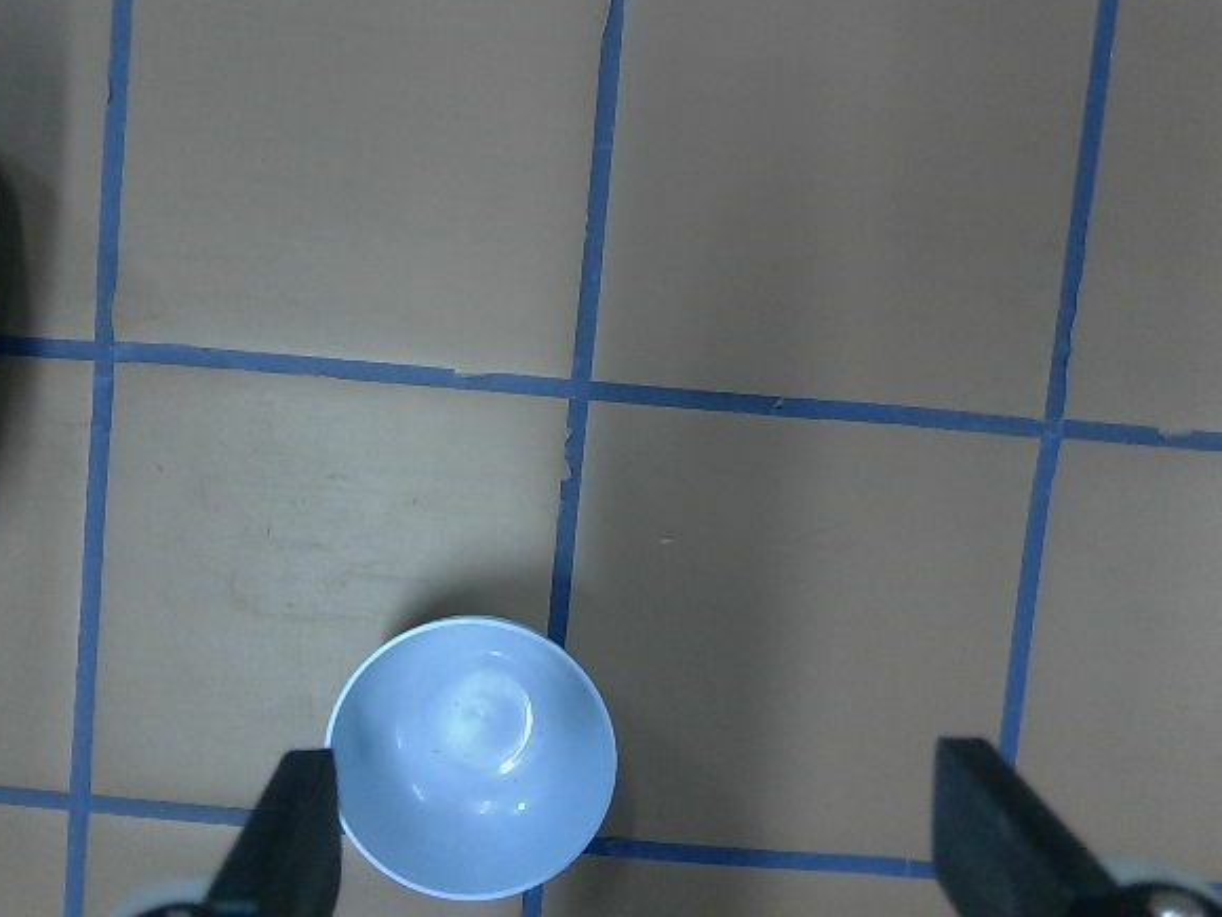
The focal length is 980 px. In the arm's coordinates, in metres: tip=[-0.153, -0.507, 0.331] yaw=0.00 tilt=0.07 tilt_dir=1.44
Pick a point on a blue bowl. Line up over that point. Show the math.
Blue bowl: at (470, 732)
Where the gripper would land: (578, 496)
Error right in the picture: about -0.059 m
Error up in the picture: about -0.123 m
Picture right, in the arm's axes = (cos(yaw), sin(yaw)) = (cos(0.00), sin(0.00)) = (1.000, 0.000)
Picture up, in the arm's axes = (-sin(yaw), cos(yaw)) = (0.000, 1.000)
Move = error right * picture right + error up * picture up = -0.059 * (1.000, 0.000) + (-0.123) * (0.000, 1.000) = (-0.059, -0.123) m
Goal = tip + move = (-0.153, -0.507) + (-0.059, -0.123) = (-0.212, -0.630) m
Length of the move = sqrt((-0.059)^2 + (-0.123)^2) = 0.136 m
Lined up already (within 0.02 m)? 0.136 >= 0.02, so no
